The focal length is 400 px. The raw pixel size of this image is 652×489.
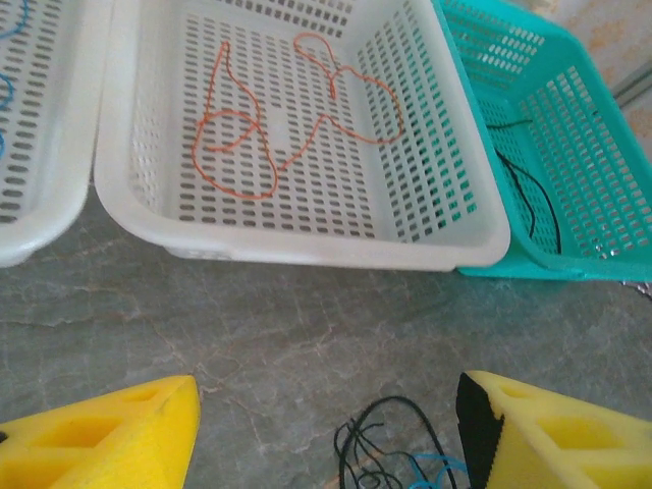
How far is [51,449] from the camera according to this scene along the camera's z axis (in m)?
0.061

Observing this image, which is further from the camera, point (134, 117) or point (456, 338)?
point (456, 338)

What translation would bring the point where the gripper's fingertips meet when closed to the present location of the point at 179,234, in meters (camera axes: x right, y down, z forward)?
(-0.066, -0.040, 0.091)

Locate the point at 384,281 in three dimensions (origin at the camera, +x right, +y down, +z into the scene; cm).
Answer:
(5.6, 3.2, 35.4)

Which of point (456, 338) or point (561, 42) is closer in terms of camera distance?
point (456, 338)

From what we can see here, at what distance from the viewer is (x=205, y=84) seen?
1.180 ft

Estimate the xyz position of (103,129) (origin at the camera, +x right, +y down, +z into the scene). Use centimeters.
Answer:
(-10.4, -5.5, 19.0)

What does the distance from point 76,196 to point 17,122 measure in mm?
160

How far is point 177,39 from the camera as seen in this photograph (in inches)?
14.24

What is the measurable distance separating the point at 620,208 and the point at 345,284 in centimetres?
34.2

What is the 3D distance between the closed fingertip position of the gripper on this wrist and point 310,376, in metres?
0.206

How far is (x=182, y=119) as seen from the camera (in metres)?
0.332

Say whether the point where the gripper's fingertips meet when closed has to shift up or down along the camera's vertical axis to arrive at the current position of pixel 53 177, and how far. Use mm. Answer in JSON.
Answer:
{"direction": "up", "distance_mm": 65}

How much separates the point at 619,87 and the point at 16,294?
35.12 inches

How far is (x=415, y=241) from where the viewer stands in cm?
34.2

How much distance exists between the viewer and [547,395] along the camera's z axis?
0.249 ft

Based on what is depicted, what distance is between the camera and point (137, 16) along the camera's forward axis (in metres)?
0.236

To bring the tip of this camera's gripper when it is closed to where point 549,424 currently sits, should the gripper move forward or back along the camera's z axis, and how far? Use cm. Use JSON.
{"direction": "back", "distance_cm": 2.5}

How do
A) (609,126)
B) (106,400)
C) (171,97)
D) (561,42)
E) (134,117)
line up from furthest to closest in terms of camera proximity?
(561,42), (609,126), (171,97), (134,117), (106,400)

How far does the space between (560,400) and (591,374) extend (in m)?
0.425

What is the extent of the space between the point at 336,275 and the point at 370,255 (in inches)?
4.51

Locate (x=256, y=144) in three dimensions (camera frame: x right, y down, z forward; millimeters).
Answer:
(-57, -89, 353)

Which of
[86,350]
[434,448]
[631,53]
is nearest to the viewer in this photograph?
[86,350]

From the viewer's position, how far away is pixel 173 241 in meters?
0.184

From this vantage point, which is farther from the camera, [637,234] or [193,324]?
[637,234]

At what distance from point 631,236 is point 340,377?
368 millimetres

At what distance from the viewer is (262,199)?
1.085ft
